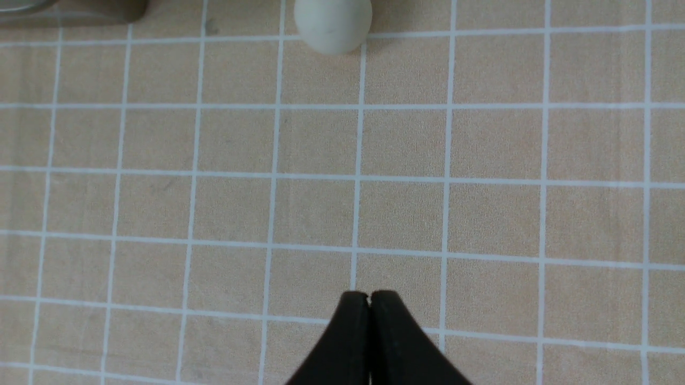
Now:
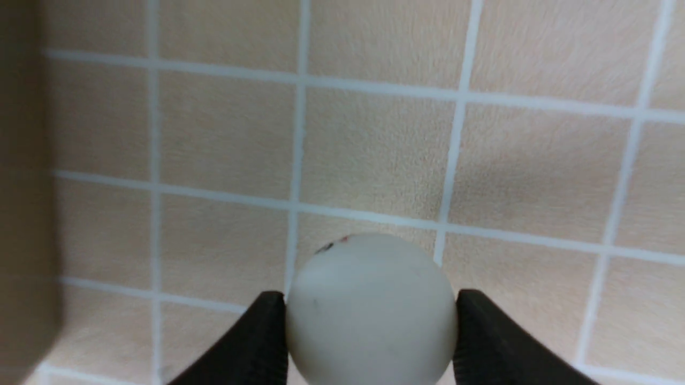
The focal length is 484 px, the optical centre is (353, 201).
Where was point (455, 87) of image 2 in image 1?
out of view
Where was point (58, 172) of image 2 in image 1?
out of view
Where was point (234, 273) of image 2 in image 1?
out of view
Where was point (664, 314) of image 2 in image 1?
out of view
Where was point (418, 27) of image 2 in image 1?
out of view
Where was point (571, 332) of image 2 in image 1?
out of view
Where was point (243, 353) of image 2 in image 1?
on the gripper
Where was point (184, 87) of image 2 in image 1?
out of view
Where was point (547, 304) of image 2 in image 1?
out of view
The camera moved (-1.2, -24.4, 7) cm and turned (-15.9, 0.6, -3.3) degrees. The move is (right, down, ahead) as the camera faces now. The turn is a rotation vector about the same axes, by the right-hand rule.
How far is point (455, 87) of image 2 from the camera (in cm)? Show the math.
Same point in image 1: out of view, so can't triangulate
Estimated depth ~ 13.4 cm
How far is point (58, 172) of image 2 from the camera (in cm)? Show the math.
Same point in image 1: out of view, so can't triangulate
Estimated depth ~ 16.1 cm
